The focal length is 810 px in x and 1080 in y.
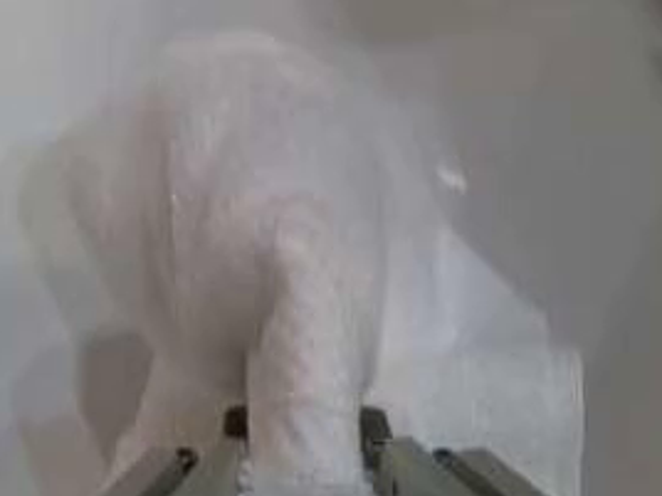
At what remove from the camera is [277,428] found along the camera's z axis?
0.562 ft

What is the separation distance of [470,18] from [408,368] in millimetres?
177

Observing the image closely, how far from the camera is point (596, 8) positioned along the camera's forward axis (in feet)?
1.075

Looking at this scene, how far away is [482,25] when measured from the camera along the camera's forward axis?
35.2cm

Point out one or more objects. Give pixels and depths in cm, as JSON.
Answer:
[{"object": "towel", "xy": [260, 210], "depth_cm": 19.5}]

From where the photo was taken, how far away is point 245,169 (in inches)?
7.82

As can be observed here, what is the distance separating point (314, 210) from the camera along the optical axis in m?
0.195

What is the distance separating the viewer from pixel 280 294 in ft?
0.612

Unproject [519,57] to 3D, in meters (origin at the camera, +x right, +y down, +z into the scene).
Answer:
(0.080, -0.062, 0.347)

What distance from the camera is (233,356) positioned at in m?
0.198

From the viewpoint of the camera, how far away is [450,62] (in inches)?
14.08

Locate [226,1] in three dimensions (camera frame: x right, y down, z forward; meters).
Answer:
(-0.046, -0.083, 0.347)
